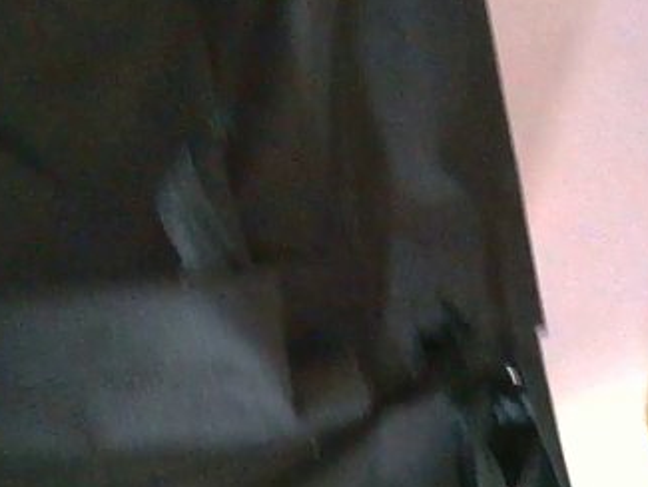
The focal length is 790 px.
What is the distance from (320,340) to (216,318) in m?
0.031

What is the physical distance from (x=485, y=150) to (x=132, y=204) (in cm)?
10.6

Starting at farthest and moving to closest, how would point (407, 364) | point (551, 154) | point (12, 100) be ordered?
point (551, 154) > point (407, 364) > point (12, 100)

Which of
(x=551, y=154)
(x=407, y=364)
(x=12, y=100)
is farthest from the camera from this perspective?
(x=551, y=154)

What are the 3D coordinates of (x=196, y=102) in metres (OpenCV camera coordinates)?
(-0.031, -0.034, 0.198)

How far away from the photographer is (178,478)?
19.1 centimetres

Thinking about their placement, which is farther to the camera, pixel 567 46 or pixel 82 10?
pixel 567 46

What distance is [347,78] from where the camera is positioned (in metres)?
0.213

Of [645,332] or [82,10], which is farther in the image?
[645,332]

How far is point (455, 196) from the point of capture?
0.226 metres

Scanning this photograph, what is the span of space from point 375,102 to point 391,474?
0.335 feet

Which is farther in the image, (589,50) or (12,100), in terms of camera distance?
(589,50)

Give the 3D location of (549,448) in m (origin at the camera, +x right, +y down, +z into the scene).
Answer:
(0.067, 0.061, 0.226)

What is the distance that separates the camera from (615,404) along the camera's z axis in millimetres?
331

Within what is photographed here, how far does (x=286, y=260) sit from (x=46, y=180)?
62 mm

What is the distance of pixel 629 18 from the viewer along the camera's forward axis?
37.6cm

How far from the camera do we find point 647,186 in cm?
36.3

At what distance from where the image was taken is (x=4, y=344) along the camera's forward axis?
174mm

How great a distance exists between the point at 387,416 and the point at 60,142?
0.110 metres

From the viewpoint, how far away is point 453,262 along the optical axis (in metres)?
0.224

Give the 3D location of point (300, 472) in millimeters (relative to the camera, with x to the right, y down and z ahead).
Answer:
(-6, 61, 206)

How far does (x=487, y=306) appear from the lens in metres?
0.227

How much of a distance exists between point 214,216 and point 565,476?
0.418ft
